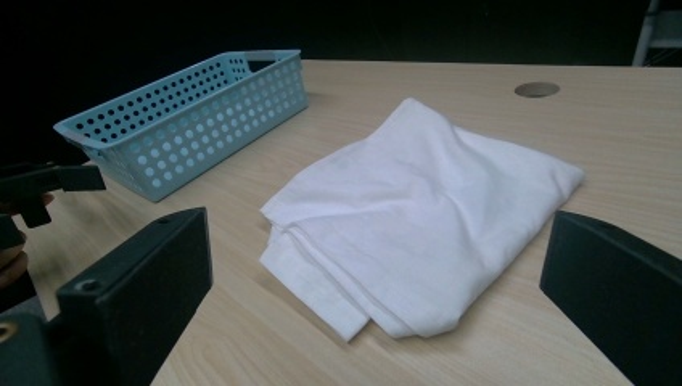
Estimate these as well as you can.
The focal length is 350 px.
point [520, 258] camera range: 23.5 cm
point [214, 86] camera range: 63.1 cm
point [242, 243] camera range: 31.5 cm
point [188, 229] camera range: 7.7 cm
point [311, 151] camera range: 43.0 cm
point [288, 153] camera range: 43.9 cm
